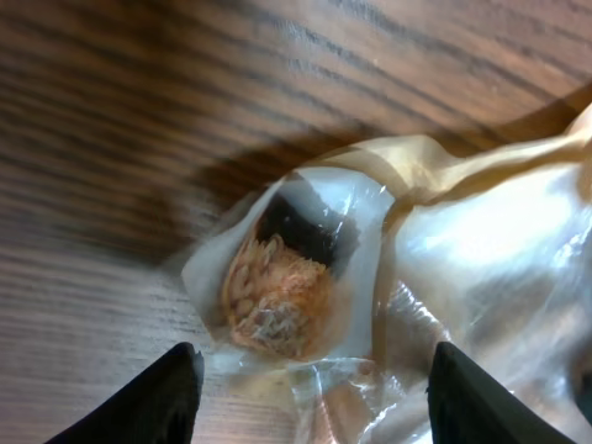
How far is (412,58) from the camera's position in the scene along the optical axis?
91 millimetres

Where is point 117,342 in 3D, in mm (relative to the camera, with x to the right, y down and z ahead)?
(-49, 33, 111)

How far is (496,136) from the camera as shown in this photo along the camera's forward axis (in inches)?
4.10

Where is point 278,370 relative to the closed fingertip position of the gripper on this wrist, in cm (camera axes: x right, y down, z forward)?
(-0.8, 1.1, 2.7)

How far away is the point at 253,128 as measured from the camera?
0.092 m

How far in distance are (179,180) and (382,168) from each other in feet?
0.161

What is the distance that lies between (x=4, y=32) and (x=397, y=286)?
0.337 ft

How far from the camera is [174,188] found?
0.311 ft

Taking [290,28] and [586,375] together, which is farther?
[586,375]

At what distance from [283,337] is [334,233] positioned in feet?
0.112

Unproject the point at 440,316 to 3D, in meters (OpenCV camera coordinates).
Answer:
(0.042, 0.027, 0.114)

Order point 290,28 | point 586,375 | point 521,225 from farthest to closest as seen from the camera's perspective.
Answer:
point 586,375 > point 521,225 > point 290,28

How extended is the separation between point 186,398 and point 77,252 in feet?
0.143

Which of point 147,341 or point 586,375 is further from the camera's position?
point 586,375

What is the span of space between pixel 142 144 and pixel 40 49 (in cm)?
2.5

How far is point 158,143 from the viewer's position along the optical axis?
0.090m

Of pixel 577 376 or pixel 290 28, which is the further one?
pixel 577 376

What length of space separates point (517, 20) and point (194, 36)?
74mm

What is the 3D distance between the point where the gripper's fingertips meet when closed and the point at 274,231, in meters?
0.034

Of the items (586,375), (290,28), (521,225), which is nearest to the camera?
(290,28)

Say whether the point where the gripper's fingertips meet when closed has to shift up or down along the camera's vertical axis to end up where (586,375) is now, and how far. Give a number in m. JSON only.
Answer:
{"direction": "down", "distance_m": 0.020}

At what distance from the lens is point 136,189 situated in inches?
3.67

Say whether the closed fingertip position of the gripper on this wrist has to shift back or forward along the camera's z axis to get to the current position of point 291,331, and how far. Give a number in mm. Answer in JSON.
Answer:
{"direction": "forward", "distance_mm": 19}

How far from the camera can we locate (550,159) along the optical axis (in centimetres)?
10.3

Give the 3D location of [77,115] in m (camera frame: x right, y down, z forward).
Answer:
(-0.045, -0.022, 0.084)

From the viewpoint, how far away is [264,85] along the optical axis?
8.8cm

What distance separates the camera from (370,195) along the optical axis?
0.101 meters
